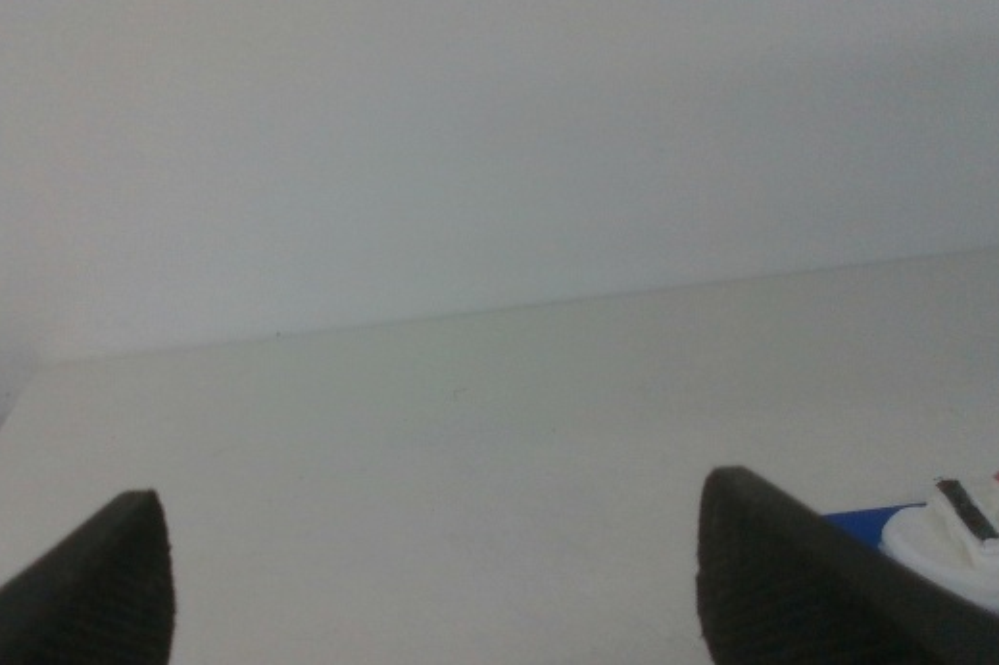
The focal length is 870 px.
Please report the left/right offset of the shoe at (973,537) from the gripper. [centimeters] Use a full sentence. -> The off-center distance of the shoe at (973,537) from the gripper centerline is 23.1 cm right.
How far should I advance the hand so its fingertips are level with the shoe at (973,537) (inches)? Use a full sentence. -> The gripper's remaining advance to be level with the shoe at (973,537) is 8.2 in.
